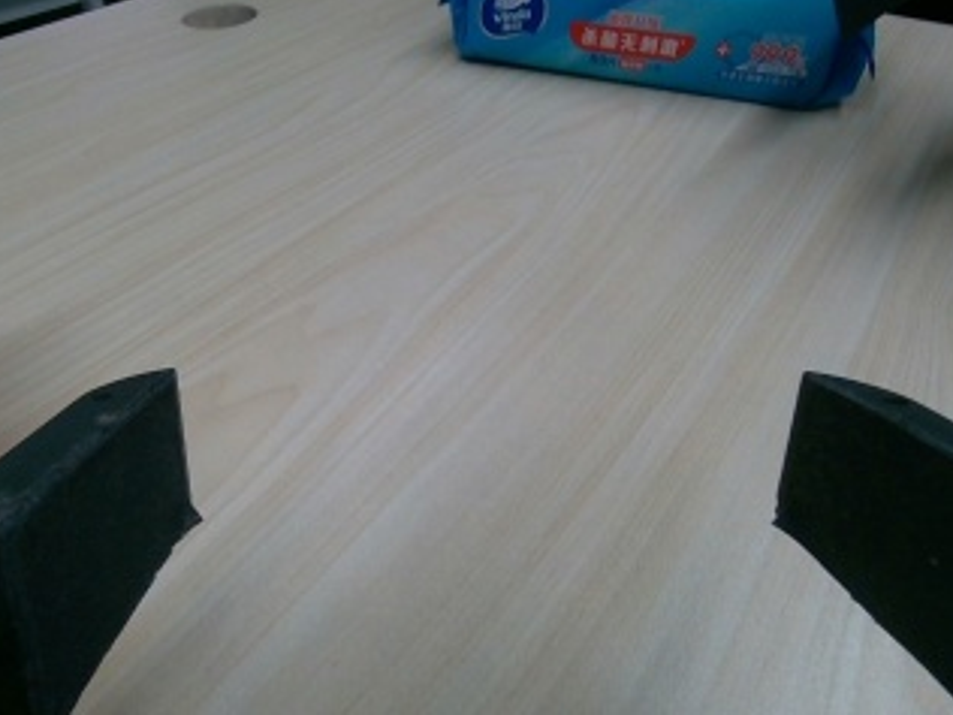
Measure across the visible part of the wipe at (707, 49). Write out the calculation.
Physical size ≈ 19.7 cm
Endpoints: (459, 49), (870, 49)
Apparent size = 870 - 459 = 411 px
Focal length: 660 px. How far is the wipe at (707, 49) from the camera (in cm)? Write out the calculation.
Depth = focal length × physical size / apparent size = 660 × 19.7 / 411 = 31.6 cm
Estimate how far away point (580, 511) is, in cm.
16.6
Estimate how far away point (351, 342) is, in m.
0.210
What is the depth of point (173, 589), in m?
0.153
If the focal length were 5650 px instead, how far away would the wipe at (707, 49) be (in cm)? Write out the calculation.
Depth = focal length × physical size / apparent size = 5650 × 19.7 / 411 = 270.8 cm
